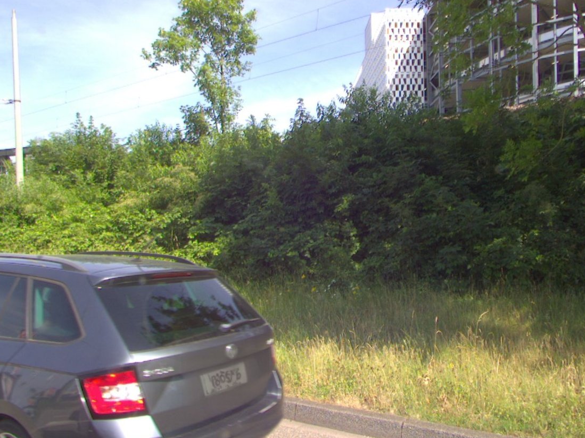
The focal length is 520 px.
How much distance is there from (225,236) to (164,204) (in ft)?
10.9

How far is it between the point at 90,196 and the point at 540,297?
16478mm

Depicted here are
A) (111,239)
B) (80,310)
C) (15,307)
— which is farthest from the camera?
(111,239)

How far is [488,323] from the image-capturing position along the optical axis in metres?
7.04

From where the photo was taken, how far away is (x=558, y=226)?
31.7 ft

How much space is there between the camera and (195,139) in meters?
21.4

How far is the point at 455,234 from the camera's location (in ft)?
32.9

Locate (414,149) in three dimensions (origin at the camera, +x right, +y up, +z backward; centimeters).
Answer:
(291, 160, -1252)

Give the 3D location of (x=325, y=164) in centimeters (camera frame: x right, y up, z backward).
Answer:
(81, 126, -1275)

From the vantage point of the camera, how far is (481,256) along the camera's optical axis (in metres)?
10.3

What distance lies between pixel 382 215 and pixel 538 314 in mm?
4306

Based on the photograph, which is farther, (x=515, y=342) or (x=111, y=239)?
(x=111, y=239)

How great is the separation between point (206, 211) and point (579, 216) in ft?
27.8

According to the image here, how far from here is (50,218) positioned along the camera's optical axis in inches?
669

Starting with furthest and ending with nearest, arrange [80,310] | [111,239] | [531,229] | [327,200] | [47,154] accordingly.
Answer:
[47,154] > [111,239] > [327,200] > [531,229] > [80,310]

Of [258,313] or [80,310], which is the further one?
[258,313]

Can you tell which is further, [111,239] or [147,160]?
[147,160]

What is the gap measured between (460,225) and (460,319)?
368cm

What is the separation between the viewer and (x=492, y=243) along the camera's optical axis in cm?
1007

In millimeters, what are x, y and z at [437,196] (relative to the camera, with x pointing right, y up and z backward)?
(3141, 458, -11319)

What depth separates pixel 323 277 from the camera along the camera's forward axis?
35.1ft

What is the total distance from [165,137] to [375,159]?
12.3m

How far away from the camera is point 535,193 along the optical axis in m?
10.3
